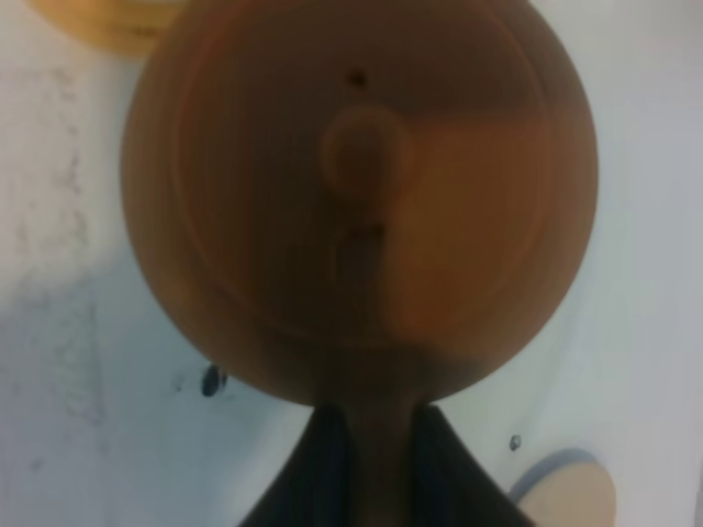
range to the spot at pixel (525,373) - 0.314 m
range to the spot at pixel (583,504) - 0.350 m
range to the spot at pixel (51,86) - 0.167 m
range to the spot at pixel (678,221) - 0.361 m
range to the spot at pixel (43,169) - 0.170 m
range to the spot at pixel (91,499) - 0.201 m
